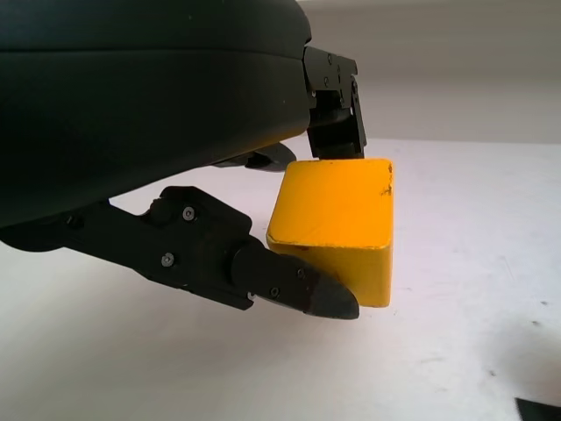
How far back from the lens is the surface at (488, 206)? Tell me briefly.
I'd estimate 26 cm.
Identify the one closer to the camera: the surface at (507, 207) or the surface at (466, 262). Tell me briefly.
Pretty sure it's the surface at (466, 262).
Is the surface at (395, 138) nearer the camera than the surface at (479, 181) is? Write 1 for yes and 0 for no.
0
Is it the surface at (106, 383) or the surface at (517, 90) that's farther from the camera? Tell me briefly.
Probably the surface at (517, 90).
